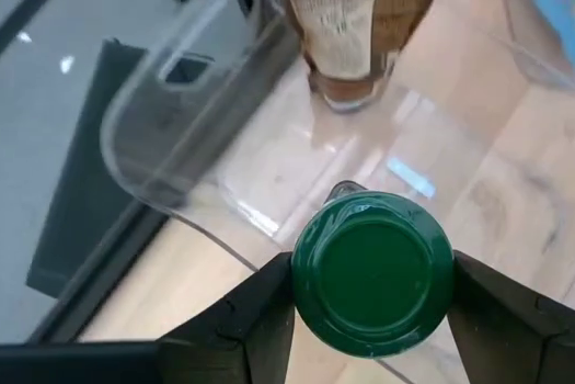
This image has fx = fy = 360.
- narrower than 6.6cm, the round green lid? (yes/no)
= Yes
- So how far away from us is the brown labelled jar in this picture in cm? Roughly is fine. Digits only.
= 17
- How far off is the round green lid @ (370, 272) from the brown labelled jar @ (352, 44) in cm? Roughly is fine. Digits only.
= 13
